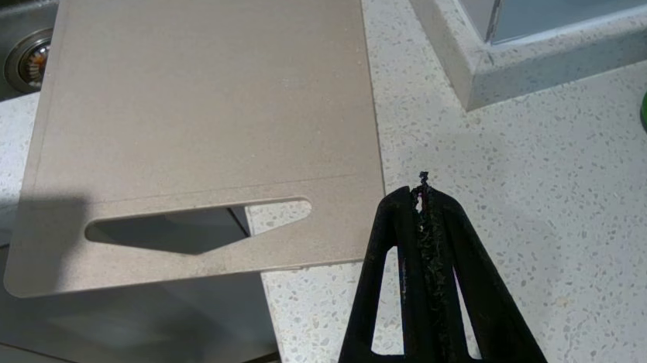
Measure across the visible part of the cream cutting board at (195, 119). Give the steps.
Physical size ≈ 26.0 cm
Edge pixels: (35, 119), (375, 119)
Apparent size = 375 − 35 = 340 px
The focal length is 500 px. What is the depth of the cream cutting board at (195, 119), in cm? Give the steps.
Depth = focal length × physical size / apparent size = 500 × 26.0 / 340 = 38.2 cm
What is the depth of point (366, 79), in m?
0.389
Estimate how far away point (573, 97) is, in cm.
38.2
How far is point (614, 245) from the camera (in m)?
0.334
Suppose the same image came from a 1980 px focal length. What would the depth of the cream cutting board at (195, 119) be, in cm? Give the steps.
Depth = focal length × physical size / apparent size = 1980 × 26.0 / 340 = 151.4 cm
